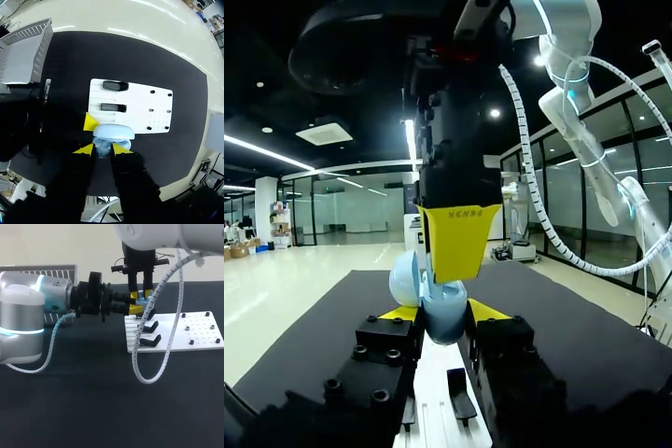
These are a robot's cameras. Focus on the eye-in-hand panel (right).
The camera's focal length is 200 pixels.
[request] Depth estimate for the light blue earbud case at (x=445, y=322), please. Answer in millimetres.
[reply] 96 millimetres
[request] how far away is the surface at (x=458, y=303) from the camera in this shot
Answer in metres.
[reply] 0.097 metres
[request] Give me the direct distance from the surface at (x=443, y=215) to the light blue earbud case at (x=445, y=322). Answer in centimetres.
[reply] 6.4 centimetres
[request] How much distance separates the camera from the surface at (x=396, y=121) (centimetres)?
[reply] 346.4 centimetres
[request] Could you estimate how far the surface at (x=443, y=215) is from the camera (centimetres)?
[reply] 6.5 centimetres
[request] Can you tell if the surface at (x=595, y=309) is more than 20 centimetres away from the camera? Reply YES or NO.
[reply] YES
